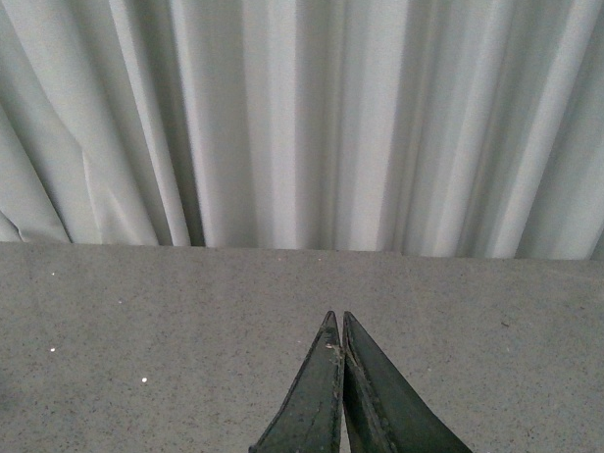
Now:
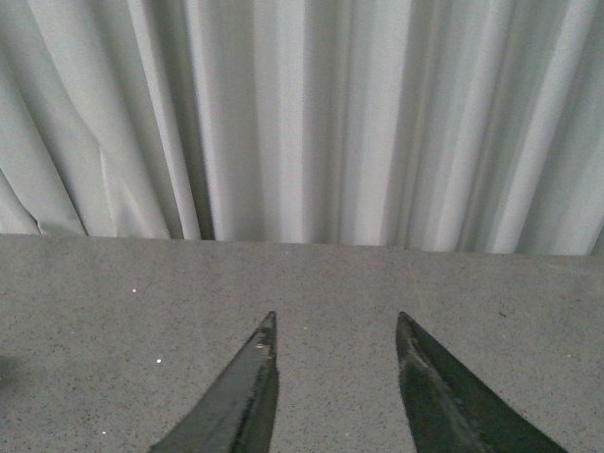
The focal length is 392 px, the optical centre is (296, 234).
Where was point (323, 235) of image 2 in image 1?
[317, 240]
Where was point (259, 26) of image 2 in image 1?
[248, 23]
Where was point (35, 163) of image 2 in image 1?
[14, 168]
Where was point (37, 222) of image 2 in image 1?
[18, 229]
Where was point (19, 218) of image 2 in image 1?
out of view
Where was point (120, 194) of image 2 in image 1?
[104, 200]
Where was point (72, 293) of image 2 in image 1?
[53, 306]
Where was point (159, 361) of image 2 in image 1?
[144, 380]
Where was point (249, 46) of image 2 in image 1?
[238, 44]
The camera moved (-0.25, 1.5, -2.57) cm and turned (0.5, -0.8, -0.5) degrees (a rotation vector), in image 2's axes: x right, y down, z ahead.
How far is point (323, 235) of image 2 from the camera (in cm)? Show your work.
Match in image 1: (317, 240)
Lens distortion: small
Without the rotation = (317, 240) rotated by (-0.5, 0.8, 0.5) degrees = (322, 244)
Shift in y = 244 − 235 = 9 px, too small to triangulate
Depth by eye ≈ 70.9 cm
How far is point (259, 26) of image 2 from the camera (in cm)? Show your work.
Match in image 1: (248, 23)
Lens distortion: small
Without the rotation = (248, 23) rotated by (-0.5, 0.8, 0.5) degrees = (256, 27)
Shift in x = 256 − 259 = -3 px, too small to triangulate
Depth by eye ≈ 54.0 cm
